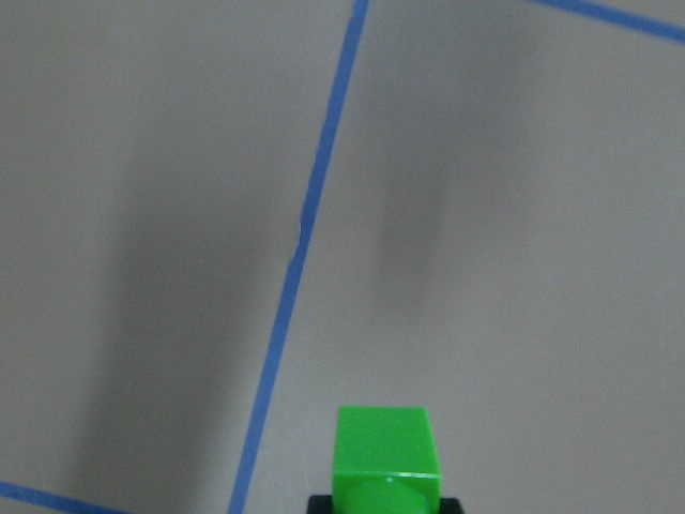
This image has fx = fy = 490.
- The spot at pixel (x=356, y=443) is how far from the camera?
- 5.8 inches.
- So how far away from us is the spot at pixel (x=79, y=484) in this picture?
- 12.9 inches.
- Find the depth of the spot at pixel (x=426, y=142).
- 12.9 inches.
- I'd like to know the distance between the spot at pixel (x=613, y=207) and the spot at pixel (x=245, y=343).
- 10.3 inches.
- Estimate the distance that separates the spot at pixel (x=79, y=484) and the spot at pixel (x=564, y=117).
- 15.9 inches.
